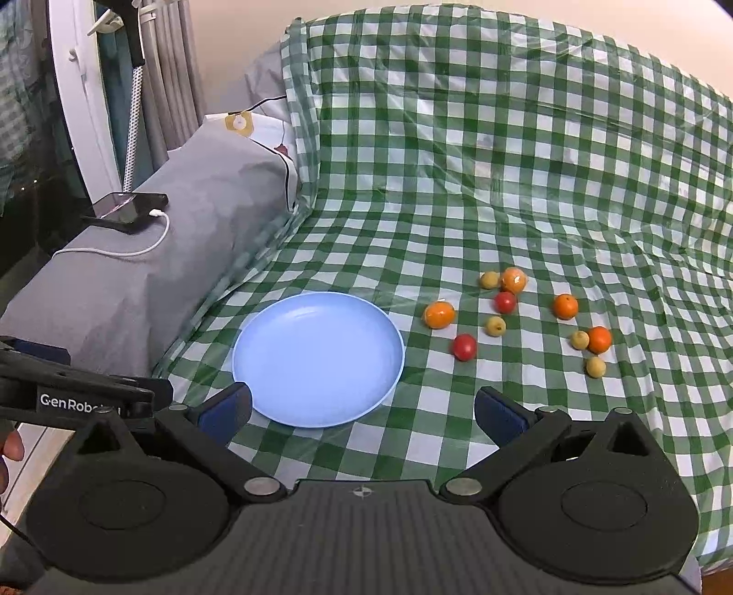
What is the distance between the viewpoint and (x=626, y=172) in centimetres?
50.5

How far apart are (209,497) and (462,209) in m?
0.64

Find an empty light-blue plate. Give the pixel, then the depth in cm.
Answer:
(317, 359), 39.5 cm

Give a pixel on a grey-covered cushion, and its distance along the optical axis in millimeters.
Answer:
(152, 273), 350 millimeters

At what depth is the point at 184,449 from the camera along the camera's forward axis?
0.07m

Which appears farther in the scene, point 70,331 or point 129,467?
point 70,331

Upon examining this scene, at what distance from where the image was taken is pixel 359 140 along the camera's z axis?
0.63 m

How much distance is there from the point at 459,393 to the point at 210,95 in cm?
110.2

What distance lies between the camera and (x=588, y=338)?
38.3 cm

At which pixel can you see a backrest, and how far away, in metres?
(503, 115), 0.540 metres

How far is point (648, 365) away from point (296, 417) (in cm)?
47.6

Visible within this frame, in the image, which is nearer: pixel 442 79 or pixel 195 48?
pixel 442 79

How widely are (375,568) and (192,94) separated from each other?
1187 mm

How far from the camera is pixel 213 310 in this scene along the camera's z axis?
454 millimetres

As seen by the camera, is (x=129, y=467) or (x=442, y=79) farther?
(x=442, y=79)

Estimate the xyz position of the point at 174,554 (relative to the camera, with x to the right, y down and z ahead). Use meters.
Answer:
(-0.028, 0.037, 0.035)

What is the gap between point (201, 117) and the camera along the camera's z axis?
0.89 metres

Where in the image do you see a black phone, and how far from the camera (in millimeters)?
(125, 210), 359 millimeters

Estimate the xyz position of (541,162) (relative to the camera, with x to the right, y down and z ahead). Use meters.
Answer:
(0.350, -0.286, 0.567)

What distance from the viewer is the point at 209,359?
38.5 centimetres

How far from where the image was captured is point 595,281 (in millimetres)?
481
